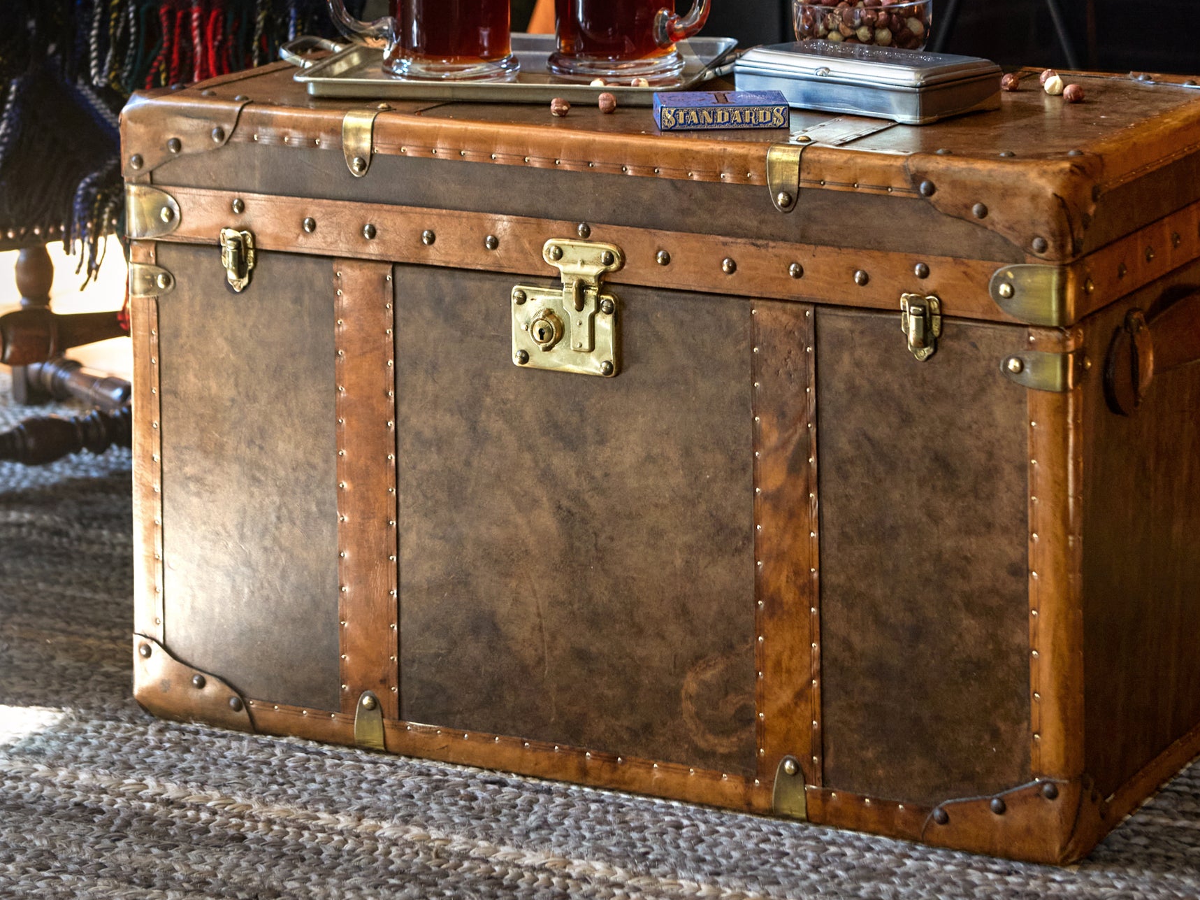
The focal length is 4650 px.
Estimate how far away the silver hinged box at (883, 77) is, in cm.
302.2
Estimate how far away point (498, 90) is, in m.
3.110
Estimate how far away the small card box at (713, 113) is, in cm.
297.9
